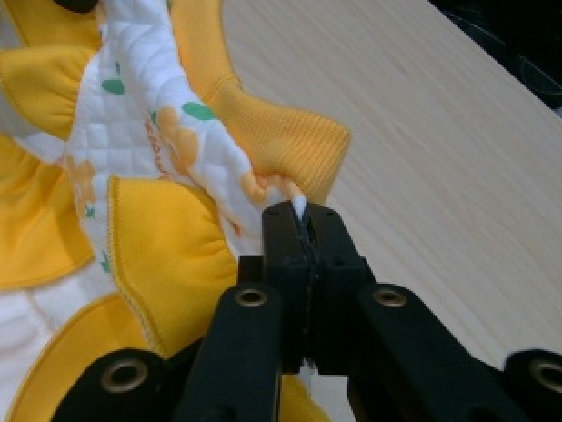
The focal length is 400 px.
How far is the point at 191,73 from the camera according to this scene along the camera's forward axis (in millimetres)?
135

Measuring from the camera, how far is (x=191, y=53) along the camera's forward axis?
14.0cm

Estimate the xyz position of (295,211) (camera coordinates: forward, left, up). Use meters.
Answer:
(0.095, -0.003, 0.000)

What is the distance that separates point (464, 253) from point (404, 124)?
111mm

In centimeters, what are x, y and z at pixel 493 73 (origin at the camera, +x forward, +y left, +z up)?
(38.4, -20.2, 13.1)

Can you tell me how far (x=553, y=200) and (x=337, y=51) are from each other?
0.210m

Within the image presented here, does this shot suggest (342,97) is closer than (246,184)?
No

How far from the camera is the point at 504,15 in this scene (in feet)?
4.964

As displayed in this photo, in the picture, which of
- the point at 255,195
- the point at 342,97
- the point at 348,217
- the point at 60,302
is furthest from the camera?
the point at 342,97

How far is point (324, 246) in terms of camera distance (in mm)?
81

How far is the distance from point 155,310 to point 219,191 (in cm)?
3.4

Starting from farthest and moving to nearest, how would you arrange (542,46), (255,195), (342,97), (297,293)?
1. (542,46)
2. (342,97)
3. (255,195)
4. (297,293)

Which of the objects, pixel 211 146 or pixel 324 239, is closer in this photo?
pixel 324 239

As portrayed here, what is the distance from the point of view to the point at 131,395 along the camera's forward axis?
0.173ft

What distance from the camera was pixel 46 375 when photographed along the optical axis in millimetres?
163

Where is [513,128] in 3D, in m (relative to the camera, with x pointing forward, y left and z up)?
(0.349, -0.201, 0.072)

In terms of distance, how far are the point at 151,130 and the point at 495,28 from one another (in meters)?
1.776

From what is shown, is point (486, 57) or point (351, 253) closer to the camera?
point (351, 253)

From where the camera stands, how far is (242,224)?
0.342 ft

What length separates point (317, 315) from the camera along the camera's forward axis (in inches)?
3.07

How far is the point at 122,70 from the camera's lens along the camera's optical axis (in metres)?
0.143

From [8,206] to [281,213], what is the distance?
0.176m

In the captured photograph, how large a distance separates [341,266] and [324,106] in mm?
247
